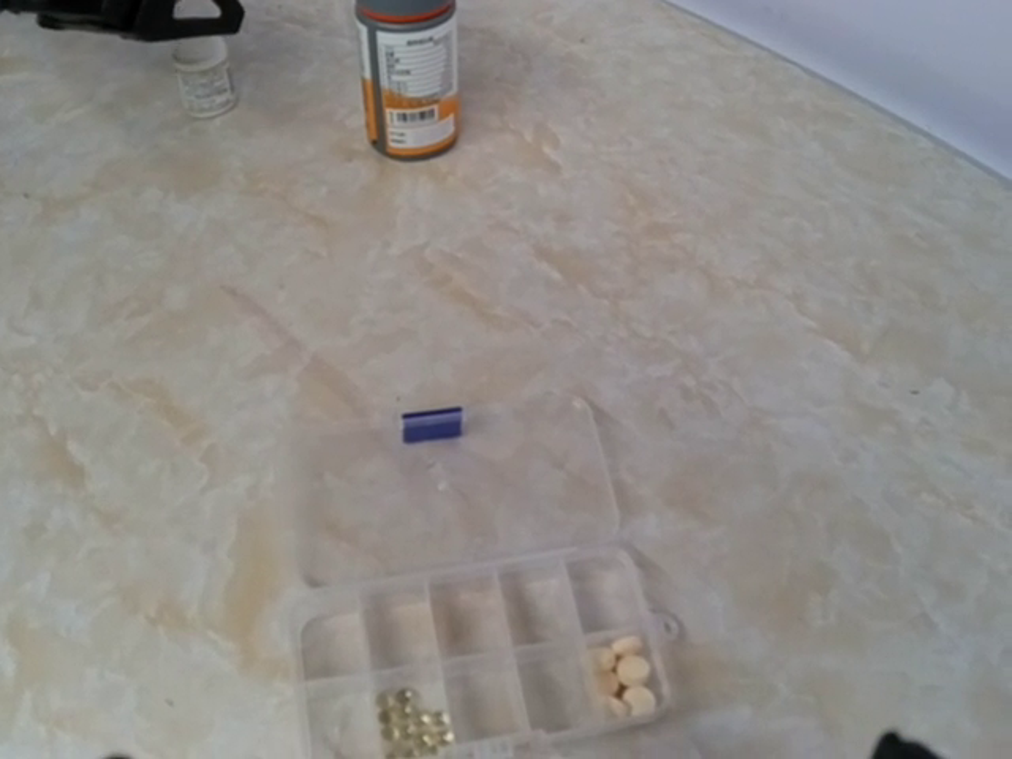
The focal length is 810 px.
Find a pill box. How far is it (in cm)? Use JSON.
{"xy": [465, 568], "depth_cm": 30.6}
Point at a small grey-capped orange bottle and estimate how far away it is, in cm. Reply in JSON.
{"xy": [405, 35], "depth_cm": 38.1}
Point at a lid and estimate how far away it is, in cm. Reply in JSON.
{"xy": [385, 505], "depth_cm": 32.1}
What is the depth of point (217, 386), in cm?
35.2
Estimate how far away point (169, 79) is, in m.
0.495
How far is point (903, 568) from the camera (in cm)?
31.1
